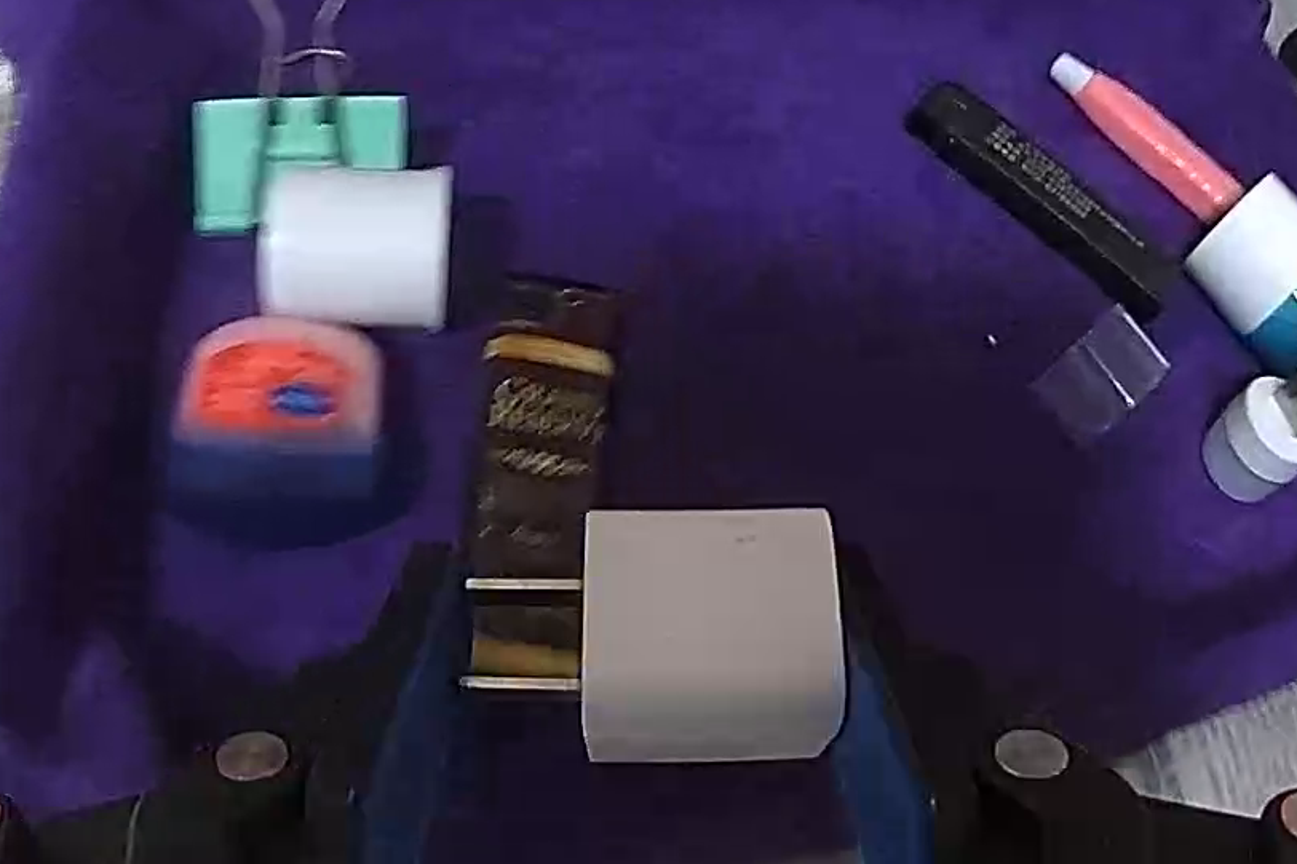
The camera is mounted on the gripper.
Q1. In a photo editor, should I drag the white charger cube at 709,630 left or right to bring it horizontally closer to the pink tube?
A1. right

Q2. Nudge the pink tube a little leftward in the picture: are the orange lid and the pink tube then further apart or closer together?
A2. closer together

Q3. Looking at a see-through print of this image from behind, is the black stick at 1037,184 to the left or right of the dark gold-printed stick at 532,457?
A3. left

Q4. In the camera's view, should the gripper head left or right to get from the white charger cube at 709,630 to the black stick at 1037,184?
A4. right

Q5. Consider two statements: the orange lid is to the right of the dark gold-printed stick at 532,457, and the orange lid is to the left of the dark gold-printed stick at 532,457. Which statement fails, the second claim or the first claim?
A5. the first claim

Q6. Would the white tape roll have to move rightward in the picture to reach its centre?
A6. yes

